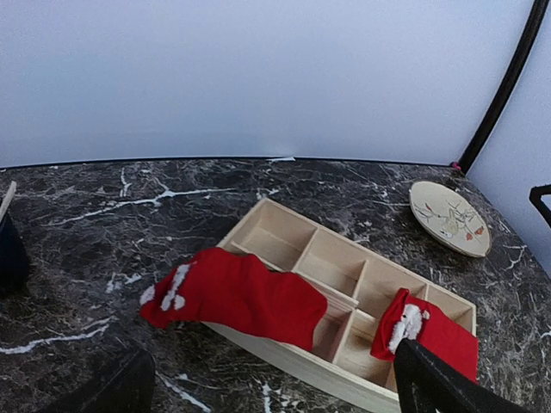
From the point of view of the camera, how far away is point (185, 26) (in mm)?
362

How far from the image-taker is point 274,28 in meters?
0.399

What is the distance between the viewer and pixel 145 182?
1.384 ft

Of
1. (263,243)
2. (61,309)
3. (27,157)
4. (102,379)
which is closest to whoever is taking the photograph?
(102,379)

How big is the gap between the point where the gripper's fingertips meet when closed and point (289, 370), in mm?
196

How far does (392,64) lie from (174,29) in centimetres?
39.7

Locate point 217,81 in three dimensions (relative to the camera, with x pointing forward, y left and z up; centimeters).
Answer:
(43.7, 8.1, 20.1)

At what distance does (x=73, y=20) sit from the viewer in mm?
298

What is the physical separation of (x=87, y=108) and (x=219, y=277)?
360mm

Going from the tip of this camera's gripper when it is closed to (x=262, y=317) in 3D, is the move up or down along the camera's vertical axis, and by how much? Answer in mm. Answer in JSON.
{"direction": "down", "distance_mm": 38}

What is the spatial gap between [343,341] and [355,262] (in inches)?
4.49

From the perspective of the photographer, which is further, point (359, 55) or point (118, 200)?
point (359, 55)

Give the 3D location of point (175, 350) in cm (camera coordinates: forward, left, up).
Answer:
(25.5, 9.1, -13.9)

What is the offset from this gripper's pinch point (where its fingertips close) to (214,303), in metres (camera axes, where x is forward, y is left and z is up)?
(0.148, 0.047, -0.029)

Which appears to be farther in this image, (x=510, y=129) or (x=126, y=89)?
(x=510, y=129)

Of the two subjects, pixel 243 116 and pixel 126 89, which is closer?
pixel 126 89

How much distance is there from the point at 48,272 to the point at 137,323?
0.132m

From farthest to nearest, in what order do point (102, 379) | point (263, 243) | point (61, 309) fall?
point (263, 243) → point (61, 309) → point (102, 379)

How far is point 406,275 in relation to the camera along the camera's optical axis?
1.045 feet

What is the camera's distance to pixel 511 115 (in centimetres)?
59.2

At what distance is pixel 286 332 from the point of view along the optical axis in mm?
233

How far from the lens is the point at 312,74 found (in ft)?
1.545

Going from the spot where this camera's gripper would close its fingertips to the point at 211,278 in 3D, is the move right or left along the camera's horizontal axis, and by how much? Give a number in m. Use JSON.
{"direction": "left", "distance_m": 0.053}

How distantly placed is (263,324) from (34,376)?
0.768 ft

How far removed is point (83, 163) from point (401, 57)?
23.92 inches

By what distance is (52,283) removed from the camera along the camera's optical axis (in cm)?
26.8

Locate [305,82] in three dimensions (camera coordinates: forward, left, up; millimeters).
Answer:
(479, -64, 218)
